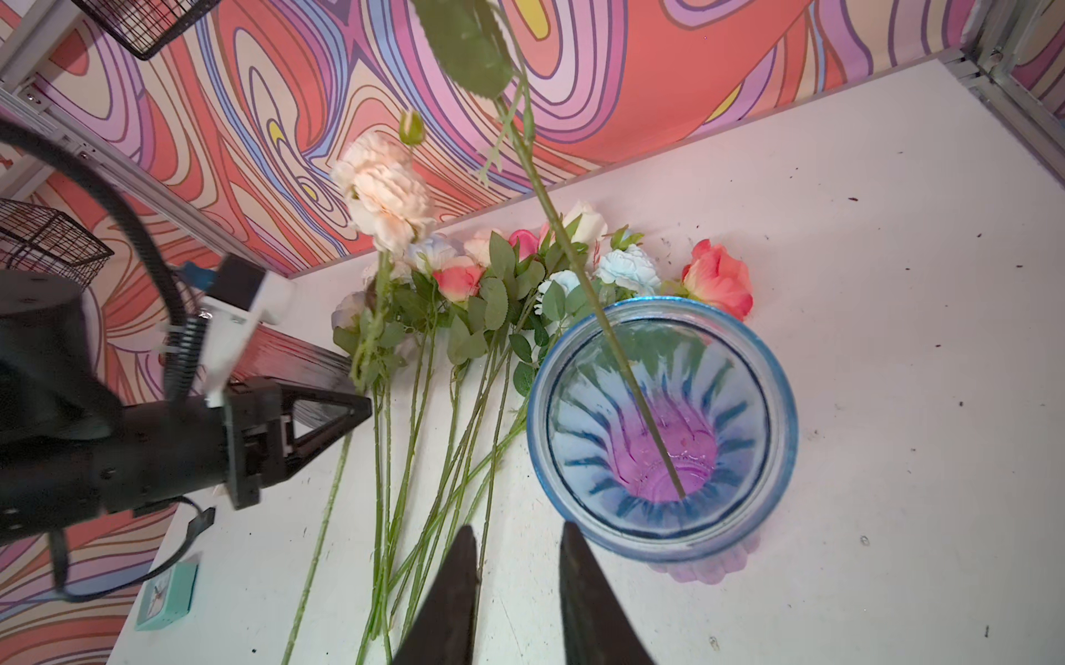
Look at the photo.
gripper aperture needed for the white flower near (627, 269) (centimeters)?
6.1 centimeters
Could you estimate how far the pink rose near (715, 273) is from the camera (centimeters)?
34.0 centimeters
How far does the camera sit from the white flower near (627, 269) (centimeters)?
37.3 centimeters
